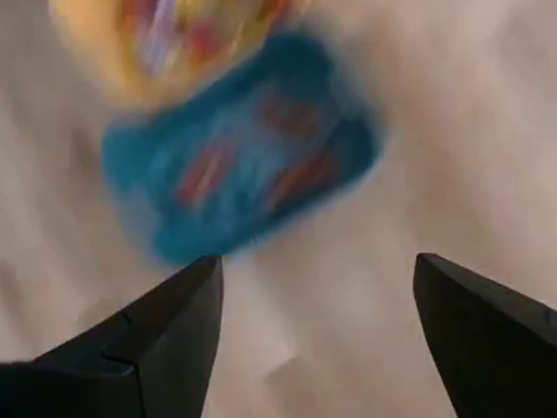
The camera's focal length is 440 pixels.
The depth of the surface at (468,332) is 81 millimetres.
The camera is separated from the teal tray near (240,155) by 312 millimetres.
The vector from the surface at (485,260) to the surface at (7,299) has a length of 354 millimetres.
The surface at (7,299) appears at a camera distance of 341 millimetres.
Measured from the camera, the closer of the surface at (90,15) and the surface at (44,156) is the surface at (90,15).
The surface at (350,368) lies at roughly 317 millimetres from the camera.
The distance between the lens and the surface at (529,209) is 300 millimetres.
